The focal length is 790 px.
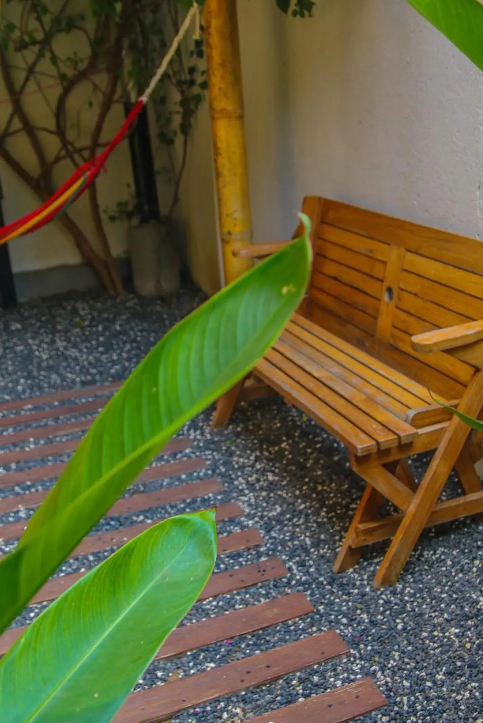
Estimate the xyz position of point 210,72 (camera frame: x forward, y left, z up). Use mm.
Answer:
(3281, 130, 1213)

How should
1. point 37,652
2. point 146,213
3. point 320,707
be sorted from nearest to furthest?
point 37,652, point 320,707, point 146,213

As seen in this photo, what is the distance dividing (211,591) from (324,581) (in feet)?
1.05

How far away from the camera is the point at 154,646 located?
780mm

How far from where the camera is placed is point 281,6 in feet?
9.66

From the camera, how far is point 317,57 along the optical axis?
3.30 meters

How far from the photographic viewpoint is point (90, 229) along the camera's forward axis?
5.30m

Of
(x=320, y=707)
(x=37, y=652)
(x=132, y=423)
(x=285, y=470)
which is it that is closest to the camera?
(x=132, y=423)

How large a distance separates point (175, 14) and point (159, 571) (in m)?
4.60

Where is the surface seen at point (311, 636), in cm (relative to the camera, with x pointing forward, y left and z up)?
(205, -18, -70)

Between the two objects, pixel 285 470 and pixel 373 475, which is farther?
pixel 285 470

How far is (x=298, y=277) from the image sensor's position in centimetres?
54

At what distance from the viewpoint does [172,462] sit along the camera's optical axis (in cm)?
303

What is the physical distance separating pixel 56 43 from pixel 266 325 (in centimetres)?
489

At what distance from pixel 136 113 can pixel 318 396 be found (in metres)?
1.72

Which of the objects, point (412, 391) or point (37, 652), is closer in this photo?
point (37, 652)

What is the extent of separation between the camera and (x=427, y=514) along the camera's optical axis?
2211mm

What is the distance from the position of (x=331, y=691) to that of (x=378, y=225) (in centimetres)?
154

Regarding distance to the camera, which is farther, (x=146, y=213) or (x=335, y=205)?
(x=146, y=213)

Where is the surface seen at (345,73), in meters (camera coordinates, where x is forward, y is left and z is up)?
(3.10, -0.42, 1.15)

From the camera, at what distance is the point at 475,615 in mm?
2046

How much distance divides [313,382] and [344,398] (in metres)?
0.18

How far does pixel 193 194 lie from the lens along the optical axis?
16.6ft
